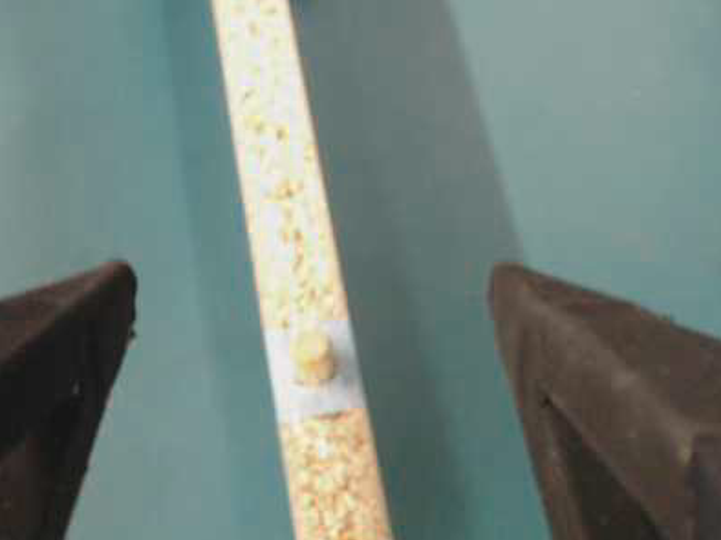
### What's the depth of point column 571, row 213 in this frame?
Close to 292 millimetres.

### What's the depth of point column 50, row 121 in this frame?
Close to 322 millimetres.

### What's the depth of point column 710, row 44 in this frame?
Close to 314 millimetres.

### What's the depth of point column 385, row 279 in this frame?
Close to 287 millimetres.

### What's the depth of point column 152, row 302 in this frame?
Close to 290 millimetres.

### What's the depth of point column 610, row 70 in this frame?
Close to 313 millimetres.

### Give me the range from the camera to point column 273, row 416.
Depth: 272 millimetres.

